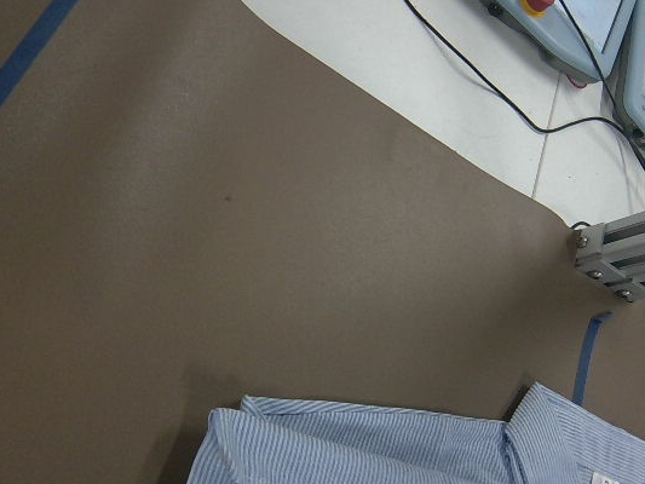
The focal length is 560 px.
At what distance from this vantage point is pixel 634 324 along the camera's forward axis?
1.421 ft

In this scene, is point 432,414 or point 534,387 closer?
point 432,414

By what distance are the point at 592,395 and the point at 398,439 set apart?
16.9cm

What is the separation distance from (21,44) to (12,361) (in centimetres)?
15.6

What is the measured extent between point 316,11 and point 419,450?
0.384 meters

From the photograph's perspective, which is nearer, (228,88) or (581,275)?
(228,88)

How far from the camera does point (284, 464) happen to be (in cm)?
27.3

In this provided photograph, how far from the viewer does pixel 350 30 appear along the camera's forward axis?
523 mm

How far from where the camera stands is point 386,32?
21.35 inches

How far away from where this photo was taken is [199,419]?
27.6 cm

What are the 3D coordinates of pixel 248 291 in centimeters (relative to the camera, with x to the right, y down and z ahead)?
(-4.0, 2.7, 30.5)

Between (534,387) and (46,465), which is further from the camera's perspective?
(534,387)

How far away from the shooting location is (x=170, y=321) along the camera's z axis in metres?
0.282

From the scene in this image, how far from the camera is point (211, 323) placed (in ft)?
0.955

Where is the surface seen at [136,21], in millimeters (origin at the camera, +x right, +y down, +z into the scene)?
(-102, -121, 317)

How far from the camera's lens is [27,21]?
11.46 inches

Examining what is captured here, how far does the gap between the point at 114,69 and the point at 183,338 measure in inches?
5.78

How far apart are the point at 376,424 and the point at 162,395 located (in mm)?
120

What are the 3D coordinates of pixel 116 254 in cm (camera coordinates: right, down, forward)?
(-10.1, 0.6, 28.0)

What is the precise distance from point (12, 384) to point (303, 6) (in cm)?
39.4

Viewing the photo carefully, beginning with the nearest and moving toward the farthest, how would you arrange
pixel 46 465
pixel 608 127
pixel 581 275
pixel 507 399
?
pixel 46 465
pixel 507 399
pixel 581 275
pixel 608 127

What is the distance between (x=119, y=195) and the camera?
0.945ft

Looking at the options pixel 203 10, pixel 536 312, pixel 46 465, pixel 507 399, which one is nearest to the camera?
pixel 46 465
